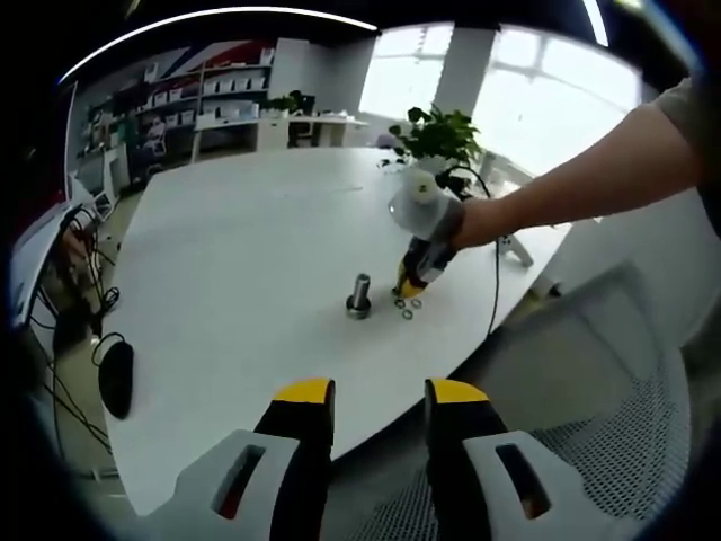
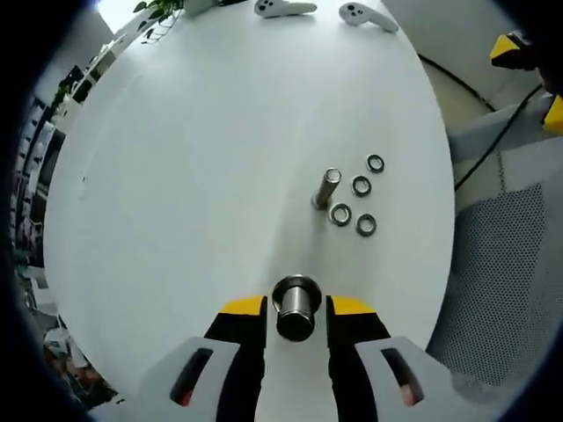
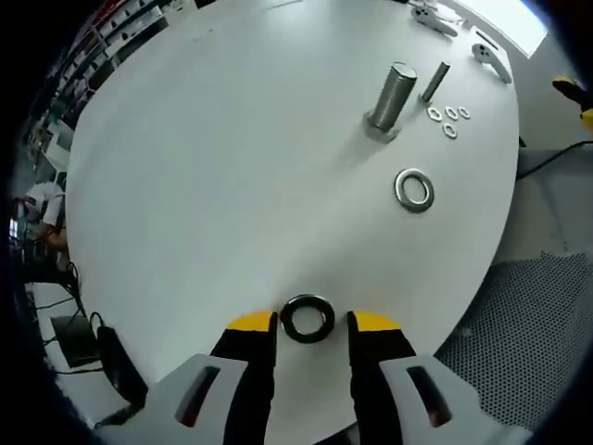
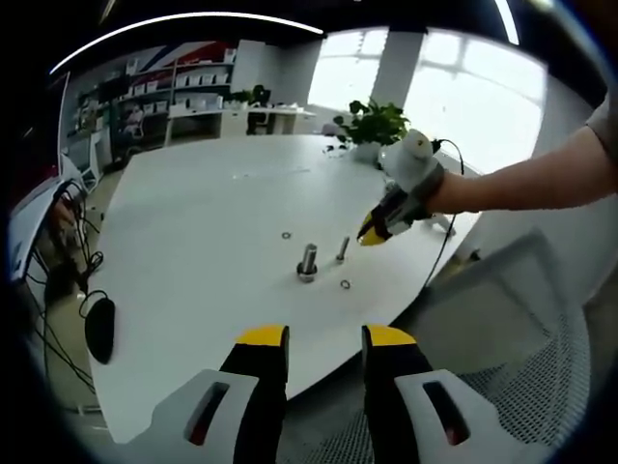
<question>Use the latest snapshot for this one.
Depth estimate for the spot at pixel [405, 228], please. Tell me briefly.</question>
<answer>Maybe 11.4 inches.</answer>
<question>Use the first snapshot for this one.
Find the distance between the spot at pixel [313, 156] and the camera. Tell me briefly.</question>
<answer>Estimated at 38.9 inches.</answer>
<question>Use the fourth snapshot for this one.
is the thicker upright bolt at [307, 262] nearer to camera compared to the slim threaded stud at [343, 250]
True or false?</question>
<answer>true</answer>
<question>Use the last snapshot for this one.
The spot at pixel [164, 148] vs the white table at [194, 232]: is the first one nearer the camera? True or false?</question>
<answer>false</answer>
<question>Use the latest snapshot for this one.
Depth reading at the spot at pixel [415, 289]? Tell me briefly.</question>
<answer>Around 15.2 inches.</answer>
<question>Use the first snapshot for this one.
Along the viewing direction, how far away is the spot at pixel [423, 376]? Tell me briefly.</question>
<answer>11.7 inches, roughly.</answer>
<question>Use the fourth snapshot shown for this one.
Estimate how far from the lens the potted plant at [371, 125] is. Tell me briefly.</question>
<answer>Around 36.1 inches.</answer>
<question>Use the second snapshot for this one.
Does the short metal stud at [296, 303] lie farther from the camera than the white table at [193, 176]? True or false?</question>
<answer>false</answer>
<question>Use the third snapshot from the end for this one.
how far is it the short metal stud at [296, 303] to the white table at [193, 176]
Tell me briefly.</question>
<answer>The distance is about 5.9 inches.</answer>
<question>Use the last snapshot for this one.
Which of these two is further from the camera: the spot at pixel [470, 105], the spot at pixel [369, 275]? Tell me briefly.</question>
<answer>The spot at pixel [470, 105] is farther.</answer>
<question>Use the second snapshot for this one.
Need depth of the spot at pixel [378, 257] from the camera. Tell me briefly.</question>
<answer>5.9 inches or so.</answer>
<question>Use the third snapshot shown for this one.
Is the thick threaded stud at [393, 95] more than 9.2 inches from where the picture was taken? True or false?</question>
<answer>false</answer>
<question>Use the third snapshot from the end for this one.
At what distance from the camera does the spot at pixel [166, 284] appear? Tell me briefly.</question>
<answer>It's 5.8 inches away.</answer>
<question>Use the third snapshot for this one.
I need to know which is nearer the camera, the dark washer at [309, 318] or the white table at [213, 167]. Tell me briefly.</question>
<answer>The closer one is the dark washer.</answer>
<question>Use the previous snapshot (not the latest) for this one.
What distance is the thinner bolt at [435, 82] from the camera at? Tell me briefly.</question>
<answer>Approximately 4.8 inches.</answer>
